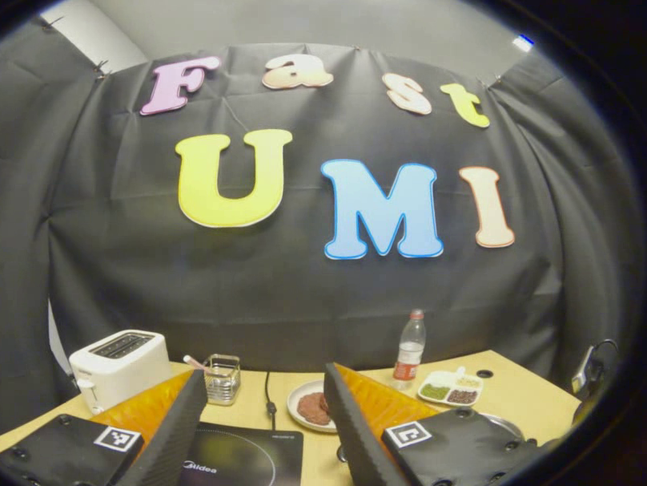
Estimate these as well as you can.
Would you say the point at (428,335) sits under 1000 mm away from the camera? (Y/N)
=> Y
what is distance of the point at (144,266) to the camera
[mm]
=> 591 mm
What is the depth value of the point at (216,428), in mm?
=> 286 mm
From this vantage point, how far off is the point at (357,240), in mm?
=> 707 mm
